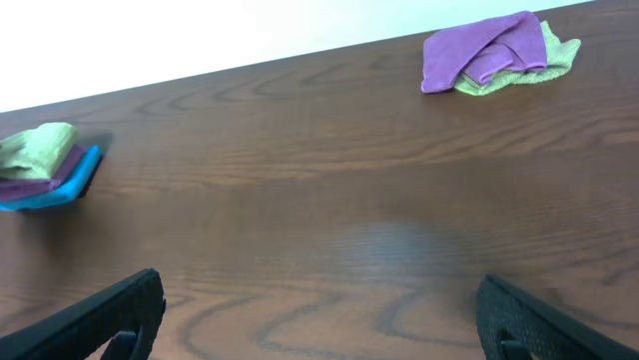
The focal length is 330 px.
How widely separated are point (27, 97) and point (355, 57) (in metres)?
0.893

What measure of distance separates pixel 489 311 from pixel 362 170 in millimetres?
391

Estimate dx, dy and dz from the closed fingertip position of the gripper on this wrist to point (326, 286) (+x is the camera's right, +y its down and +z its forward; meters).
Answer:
(0.012, 0.092, 0.286)

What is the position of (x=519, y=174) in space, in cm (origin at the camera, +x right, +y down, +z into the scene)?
(25.9, -0.5, 41.0)

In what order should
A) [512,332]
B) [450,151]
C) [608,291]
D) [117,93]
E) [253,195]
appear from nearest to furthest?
[512,332] → [608,291] → [450,151] → [253,195] → [117,93]

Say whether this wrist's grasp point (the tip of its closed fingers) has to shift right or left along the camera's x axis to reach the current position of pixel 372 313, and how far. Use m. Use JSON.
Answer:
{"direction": "right", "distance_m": 0.061}

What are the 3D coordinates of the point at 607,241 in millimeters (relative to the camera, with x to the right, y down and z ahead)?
(307, 66, 338)

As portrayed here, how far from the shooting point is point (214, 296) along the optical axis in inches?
16.02

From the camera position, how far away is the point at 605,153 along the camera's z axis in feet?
1.310

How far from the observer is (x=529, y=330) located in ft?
0.234

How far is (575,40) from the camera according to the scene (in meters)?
0.495

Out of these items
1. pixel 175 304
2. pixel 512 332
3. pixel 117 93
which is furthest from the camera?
pixel 117 93

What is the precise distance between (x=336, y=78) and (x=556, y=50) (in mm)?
357

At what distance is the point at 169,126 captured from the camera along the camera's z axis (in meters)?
0.666

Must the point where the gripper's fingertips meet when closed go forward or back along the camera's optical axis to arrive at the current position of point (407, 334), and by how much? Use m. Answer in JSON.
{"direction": "forward", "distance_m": 0.234}

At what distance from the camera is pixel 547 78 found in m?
0.491

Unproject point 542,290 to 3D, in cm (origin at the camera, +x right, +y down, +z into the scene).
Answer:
(22.9, 11.3, 32.4)

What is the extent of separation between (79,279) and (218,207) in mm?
227

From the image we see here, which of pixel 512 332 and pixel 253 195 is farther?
pixel 253 195

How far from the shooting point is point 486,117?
18.86 inches

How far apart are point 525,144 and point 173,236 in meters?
0.517

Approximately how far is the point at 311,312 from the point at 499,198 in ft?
0.872

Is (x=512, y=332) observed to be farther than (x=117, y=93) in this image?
No

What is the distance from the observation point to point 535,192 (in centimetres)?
39.0

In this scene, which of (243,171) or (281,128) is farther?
(281,128)

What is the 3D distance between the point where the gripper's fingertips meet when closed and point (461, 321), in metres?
0.294

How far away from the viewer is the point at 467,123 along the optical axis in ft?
1.579
